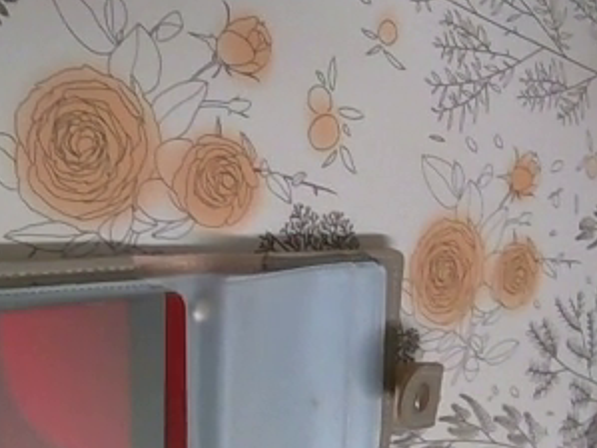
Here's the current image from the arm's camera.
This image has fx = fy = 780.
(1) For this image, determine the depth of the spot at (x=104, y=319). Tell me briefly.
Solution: 8 in from the camera.
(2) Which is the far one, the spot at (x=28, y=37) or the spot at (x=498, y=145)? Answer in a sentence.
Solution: The spot at (x=498, y=145) is further.
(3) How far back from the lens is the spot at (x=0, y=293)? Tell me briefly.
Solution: Around 7 in.
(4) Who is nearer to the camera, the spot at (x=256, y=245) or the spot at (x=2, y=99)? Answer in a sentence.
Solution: The closer one is the spot at (x=2, y=99).
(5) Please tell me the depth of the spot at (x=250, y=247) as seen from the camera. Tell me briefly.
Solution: Somewhere near 9 in.
